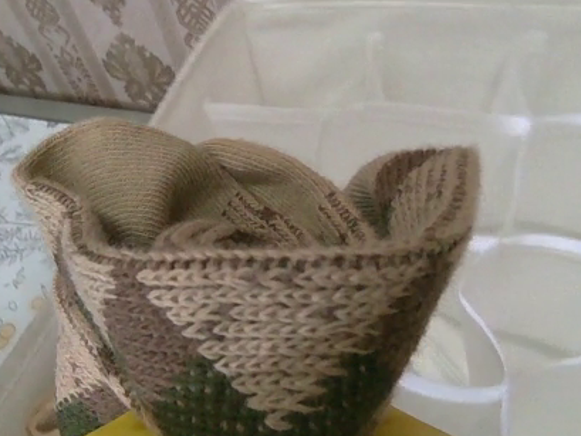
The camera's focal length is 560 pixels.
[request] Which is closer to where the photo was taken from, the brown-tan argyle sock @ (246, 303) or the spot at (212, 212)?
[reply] the brown-tan argyle sock @ (246, 303)
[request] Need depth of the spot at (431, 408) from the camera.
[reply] 26.3 cm
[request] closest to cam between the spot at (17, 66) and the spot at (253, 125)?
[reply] the spot at (253, 125)
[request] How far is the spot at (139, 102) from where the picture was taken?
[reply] 46.0 cm
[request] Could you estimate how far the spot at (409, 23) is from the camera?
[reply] 27.8 cm
